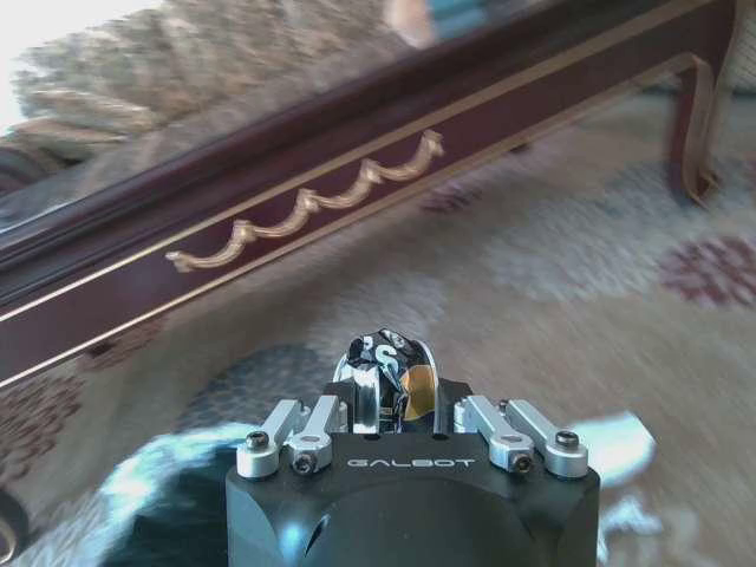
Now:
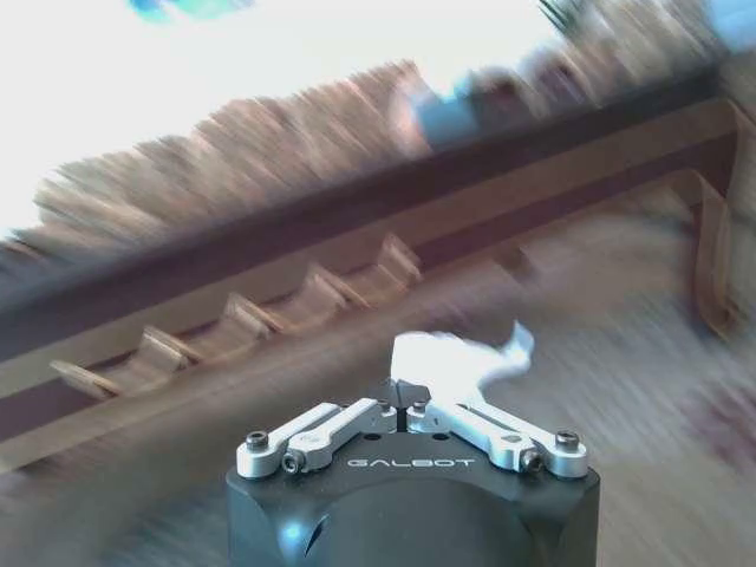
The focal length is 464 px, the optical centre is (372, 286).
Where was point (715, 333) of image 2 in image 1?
[694, 200]
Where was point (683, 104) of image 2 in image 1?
out of view
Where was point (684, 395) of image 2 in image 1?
[662, 252]
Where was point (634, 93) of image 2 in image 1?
out of view
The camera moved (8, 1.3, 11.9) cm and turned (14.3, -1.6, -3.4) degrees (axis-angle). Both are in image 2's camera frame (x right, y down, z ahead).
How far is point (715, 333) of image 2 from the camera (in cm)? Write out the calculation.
Same point in image 1: (694, 200)
Lens distortion: small
With the camera's turn undone = (694, 200) rotated by (-14.3, 1.6, 3.4) degrees = (711, 336)
Disparity in x = 711 - 715 = -4 px, too small to triangulate
Depth by eye ≈ 80.9 cm
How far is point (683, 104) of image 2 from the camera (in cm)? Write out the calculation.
Same point in image 1: out of view, so can't triangulate
Depth by eye ≈ 59.3 cm
